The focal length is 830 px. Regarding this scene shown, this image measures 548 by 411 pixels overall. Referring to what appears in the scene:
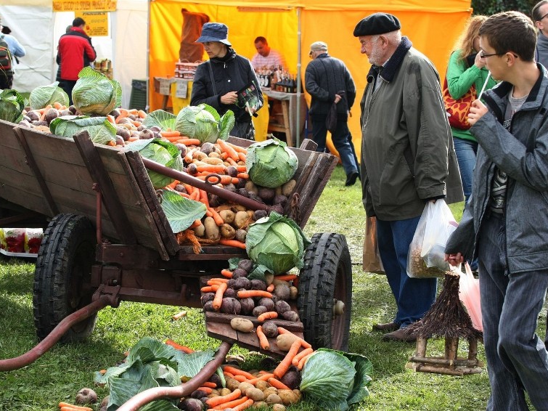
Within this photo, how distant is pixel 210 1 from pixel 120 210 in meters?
10.0

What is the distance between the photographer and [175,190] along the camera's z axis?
4.88 m

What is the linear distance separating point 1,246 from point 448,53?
928 cm

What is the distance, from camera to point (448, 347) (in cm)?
451

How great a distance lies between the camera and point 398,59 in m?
5.40

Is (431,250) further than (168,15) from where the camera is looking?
No

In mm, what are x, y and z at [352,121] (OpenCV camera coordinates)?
(1388, -1484, 14791)

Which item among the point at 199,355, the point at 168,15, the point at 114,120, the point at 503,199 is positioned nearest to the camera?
the point at 503,199

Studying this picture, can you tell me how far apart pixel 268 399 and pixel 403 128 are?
2.09m

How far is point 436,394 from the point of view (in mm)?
4635

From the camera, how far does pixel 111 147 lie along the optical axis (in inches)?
178

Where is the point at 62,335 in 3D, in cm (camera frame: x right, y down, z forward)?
(-126, 78, 498)

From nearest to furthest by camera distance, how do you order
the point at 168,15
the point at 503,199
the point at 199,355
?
the point at 503,199, the point at 199,355, the point at 168,15

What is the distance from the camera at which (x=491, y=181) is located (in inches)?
144

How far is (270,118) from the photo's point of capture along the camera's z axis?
15469 mm

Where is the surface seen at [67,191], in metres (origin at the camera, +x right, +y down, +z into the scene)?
(-1.34, -0.09, 5.39)

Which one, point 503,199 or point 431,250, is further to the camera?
point 431,250

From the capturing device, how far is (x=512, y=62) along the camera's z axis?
138 inches

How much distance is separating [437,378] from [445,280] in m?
0.70

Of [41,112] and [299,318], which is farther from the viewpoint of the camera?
[41,112]

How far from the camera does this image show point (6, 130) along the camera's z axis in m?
5.55

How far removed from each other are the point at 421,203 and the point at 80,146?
2.24 metres

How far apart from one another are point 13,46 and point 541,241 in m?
16.0
